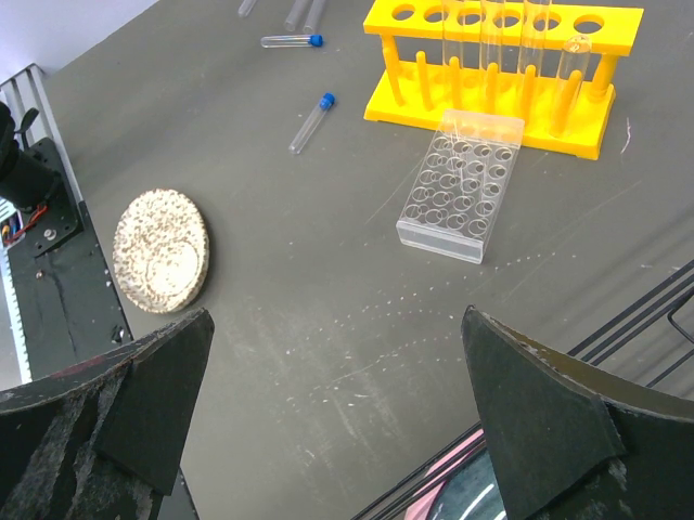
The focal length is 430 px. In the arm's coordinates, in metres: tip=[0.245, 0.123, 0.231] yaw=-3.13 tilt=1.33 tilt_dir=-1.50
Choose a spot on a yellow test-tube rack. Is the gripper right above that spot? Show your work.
Yellow test-tube rack: pixel (413, 94)
Spot straight below the gripper: (404, 404)
Gap right in the image ≈ 0.032 m
Gap up in the image ≈ 0.312 m
Image right, in the arm's axes = (cos(yaw), sin(yaw)) = (cos(-3.13), sin(-3.13)) = (-1.000, -0.012)
Image up, in the arm's axes = (-sin(yaw), cos(yaw)) = (0.012, -1.000)
Move = gap right × image right + gap up × image up = 0.032 × (-1.000, -0.012) + 0.312 × (0.012, -1.000) = (-0.028, -0.312) m
Goal = tip + move = (0.245, 0.123) + (-0.028, -0.312) = (0.217, -0.189) m
Length of the move = √((-0.028)² + (-0.312)²) = 0.313 m
Lined up (within 0.02 m)? 0.313 ≥ 0.02, so no
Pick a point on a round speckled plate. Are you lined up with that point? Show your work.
Round speckled plate: pixel (159, 243)
Spot straight below the gripper: (404, 404)
Gap right in the image ≈ -0.263 m
Gap up in the image ≈ 0.181 m
Image right, in the arm's axes = (cos(yaw), sin(yaw)) = (cos(-3.13), sin(-3.13)) = (-1.000, -0.012)
Image up, in the arm's axes = (-sin(yaw), cos(yaw)) = (0.012, -1.000)
Move = gap right × image right + gap up × image up = -0.263 × (-1.000, -0.012) + 0.181 × (0.012, -1.000) = (0.265, -0.178) m
Goal = tip + move = (0.245, 0.123) + (0.265, -0.178) = (0.510, -0.055) m
Length of the move = √(0.265² + (-0.178)²) = 0.319 m
Lined up (within 0.02 m)? 0.319 ≥ 0.02, so no
